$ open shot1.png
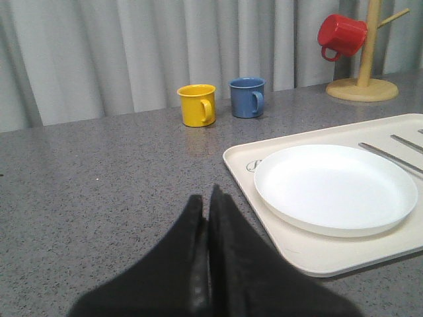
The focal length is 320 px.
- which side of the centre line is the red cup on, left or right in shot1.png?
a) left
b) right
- b
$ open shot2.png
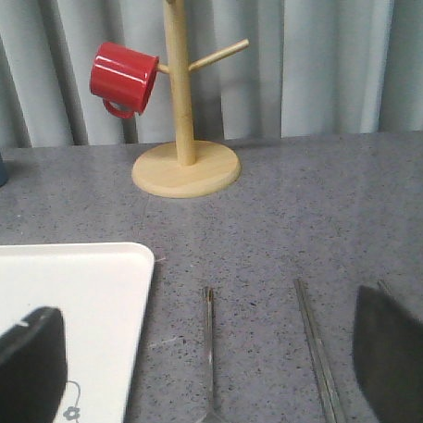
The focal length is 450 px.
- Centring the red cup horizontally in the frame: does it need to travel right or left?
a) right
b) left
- a
